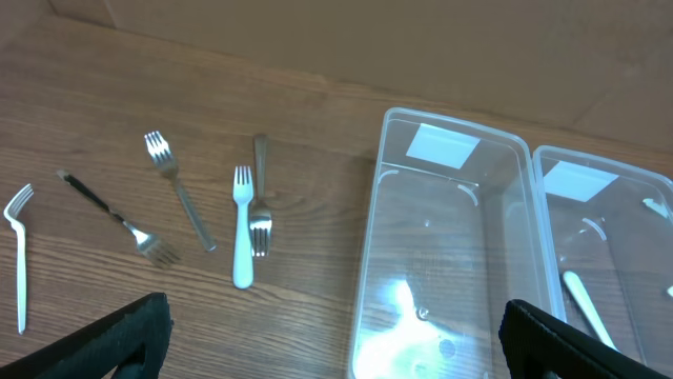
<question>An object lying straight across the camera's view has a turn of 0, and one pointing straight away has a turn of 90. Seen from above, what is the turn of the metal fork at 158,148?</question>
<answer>~55°</answer>
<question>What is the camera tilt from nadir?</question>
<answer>~34°</answer>
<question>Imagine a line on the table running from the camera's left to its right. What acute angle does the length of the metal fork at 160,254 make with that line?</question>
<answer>~36°</answer>
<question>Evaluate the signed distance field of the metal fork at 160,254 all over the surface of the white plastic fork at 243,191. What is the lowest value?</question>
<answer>~59 mm</answer>
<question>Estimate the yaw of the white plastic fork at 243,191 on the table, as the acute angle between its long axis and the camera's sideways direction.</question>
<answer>~83°</answer>
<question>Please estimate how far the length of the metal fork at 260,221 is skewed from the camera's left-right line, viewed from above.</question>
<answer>~84°</answer>
